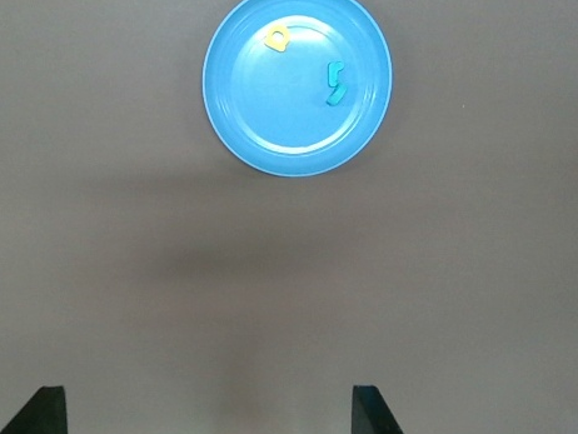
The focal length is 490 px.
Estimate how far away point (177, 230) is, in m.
0.577
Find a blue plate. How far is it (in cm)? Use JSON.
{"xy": [269, 98], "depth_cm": 52.7}
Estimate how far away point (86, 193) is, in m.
0.563
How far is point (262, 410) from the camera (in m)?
0.654
